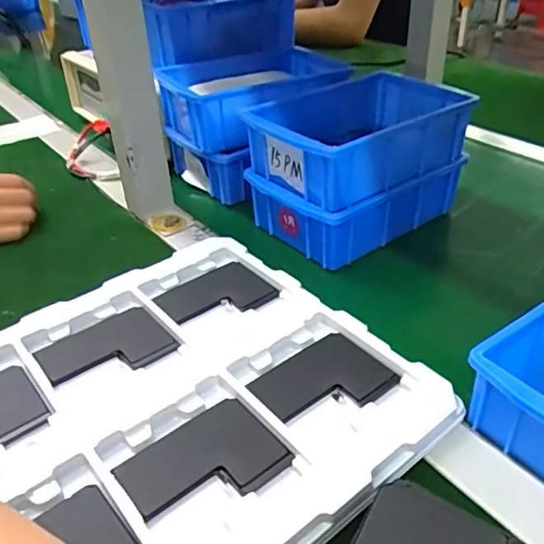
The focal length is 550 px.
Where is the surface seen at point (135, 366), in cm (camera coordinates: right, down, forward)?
(-10.1, 7.0, 40.4)

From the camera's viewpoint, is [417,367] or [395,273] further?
[395,273]

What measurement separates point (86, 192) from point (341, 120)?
31.8cm

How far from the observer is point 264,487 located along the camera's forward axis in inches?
12.62

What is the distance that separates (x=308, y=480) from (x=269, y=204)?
11.69 inches

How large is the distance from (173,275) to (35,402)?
16.1cm

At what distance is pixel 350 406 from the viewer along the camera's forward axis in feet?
1.214

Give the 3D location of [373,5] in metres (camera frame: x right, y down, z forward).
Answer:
(0.212, -0.555, 1.141)

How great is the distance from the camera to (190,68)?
658 mm

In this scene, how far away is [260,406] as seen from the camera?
368 mm

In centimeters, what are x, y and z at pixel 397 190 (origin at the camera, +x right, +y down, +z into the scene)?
(11.8, -7.7, 51.6)

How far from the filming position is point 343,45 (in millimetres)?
1170

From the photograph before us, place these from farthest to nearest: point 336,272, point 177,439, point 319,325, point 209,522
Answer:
point 336,272, point 319,325, point 177,439, point 209,522

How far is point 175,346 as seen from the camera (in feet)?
1.381

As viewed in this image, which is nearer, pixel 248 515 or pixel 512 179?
pixel 248 515

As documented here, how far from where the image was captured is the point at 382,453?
0.330 meters

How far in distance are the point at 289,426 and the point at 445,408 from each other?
0.102 meters

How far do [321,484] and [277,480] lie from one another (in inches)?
1.07

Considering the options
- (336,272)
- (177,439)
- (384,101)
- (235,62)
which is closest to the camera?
(177,439)

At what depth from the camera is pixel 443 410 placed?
13.92 inches

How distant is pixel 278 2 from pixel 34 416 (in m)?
0.586

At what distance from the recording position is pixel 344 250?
50.6 centimetres
